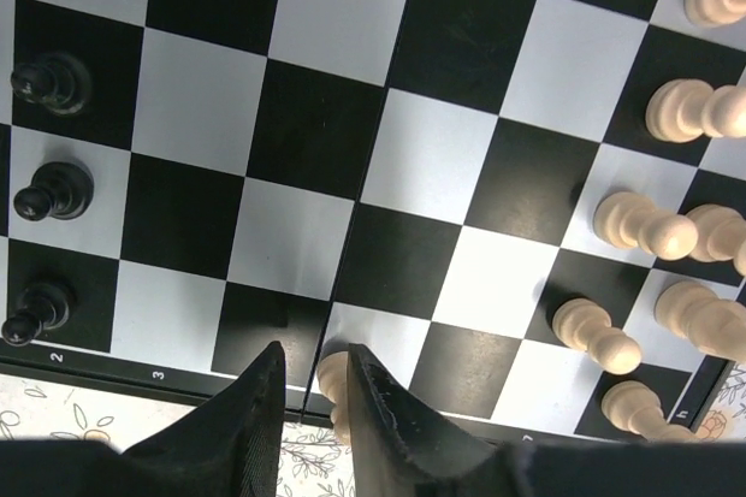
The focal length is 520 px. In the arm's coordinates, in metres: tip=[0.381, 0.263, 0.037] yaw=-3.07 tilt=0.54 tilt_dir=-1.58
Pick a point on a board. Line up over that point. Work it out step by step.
Board: at (355, 154)
Where the gripper would land: (315, 332)
Offset right in the image ≈ 0.012 m
Offset up in the image ≈ 0.054 m
Image right, in the arm's axes = (cos(yaw), sin(yaw)) = (cos(-3.07), sin(-3.07)) = (-0.997, -0.072)
Image up, in the arm's axes = (-sin(yaw), cos(yaw)) = (0.072, -0.997)
Move = offset right × image right + offset up × image up = 0.012 × (-0.997, -0.072) + 0.054 × (0.072, -0.997) = (-0.008, -0.055) m
New position = tip + move = (0.381, 0.263) + (-0.008, -0.055) = (0.373, 0.208) m
Distance to move = √((-0.008)² + (-0.055)²) = 0.056 m
Lined up before moving (within 0.02 m)? 0.056 ≥ 0.02, so no
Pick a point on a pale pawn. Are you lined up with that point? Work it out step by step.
Pale pawn: at (692, 110)
Where the gripper would land: (315, 332)
Offset right in the image ≈ 0.098 m
Offset up in the image ≈ 0.066 m
Image right, in the arm's axes = (cos(yaw), sin(yaw)) = (cos(-3.07), sin(-3.07)) = (-0.997, -0.072)
Image up, in the arm's axes = (-sin(yaw), cos(yaw)) = (0.072, -0.997)
Move = offset right × image right + offset up × image up = 0.098 × (-0.997, -0.072) + 0.066 × (0.072, -0.997) = (-0.093, -0.073) m
New position = tip + move = (0.381, 0.263) + (-0.093, -0.073) = (0.288, 0.190) m
Distance to move = √((-0.093)² + (-0.073)²) = 0.118 m
Lined up (within 0.02 m)? 0.118 ≥ 0.02, so no
